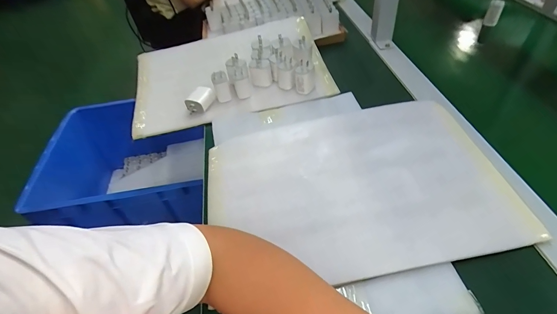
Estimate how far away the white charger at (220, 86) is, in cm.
60.0
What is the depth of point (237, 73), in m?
0.592
